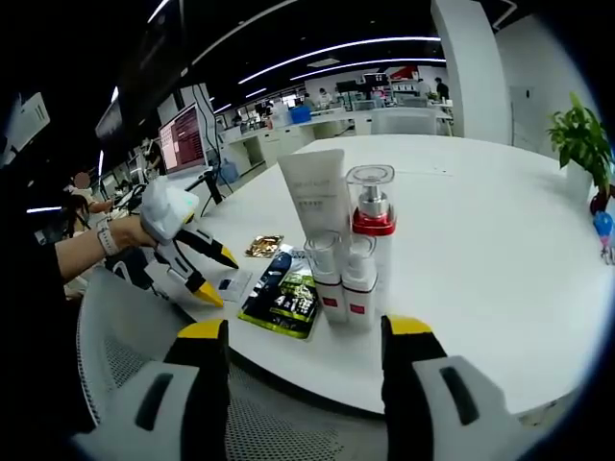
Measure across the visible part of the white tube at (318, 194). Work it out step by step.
Real size ≈ 5.1 cm
Opposite edges: (291, 198), (348, 191)
Apparent size = sqrt((348 - 291)^2 + (198 - 191)^2) = 57 px
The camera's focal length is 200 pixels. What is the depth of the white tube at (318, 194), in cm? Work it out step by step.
Depth = focal length * real size / apparent size = 200 * 5.1 / 57 = 17.9 cm
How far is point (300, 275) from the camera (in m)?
0.30
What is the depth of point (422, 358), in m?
0.06
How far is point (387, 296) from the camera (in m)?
0.20
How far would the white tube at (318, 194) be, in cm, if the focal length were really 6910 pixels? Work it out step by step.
Depth = focal length * real size / apparent size = 6910 * 5.1 / 57 = 618.3 cm
